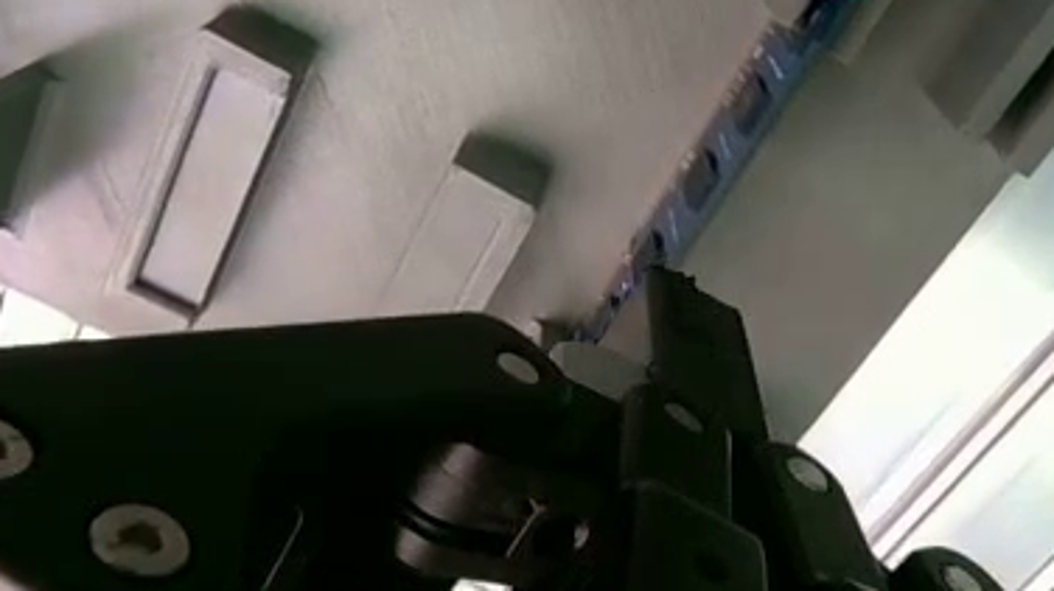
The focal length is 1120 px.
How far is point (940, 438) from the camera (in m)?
0.240
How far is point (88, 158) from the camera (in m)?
0.208
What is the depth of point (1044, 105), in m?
0.173
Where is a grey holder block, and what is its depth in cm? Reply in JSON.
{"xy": [250, 63], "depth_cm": 18.6}
